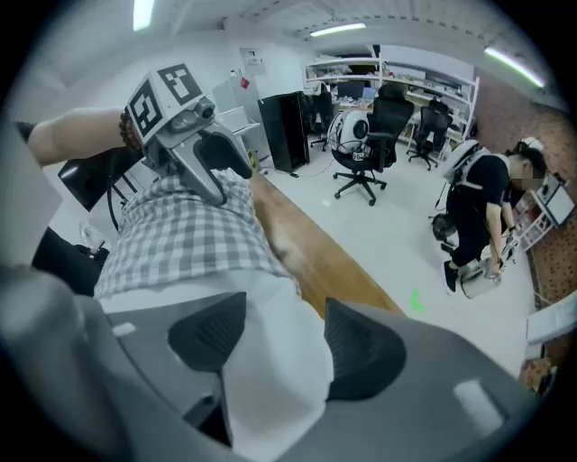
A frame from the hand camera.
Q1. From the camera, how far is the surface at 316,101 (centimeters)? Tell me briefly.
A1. From the viewpoint of this photo, the surface at 316,101 is 160.9 centimeters away.

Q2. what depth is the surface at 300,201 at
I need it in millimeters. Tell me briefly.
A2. Looking through the camera, the surface at 300,201 is about 1466 millimeters away.

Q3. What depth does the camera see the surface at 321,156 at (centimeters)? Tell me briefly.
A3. Looking through the camera, the surface at 321,156 is about 203.6 centimeters away.

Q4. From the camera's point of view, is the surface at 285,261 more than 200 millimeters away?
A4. yes

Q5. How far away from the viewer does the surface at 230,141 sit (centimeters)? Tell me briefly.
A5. The distance from the camera to the surface at 230,141 is 20.0 centimeters.

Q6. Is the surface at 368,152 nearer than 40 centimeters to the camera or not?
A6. no

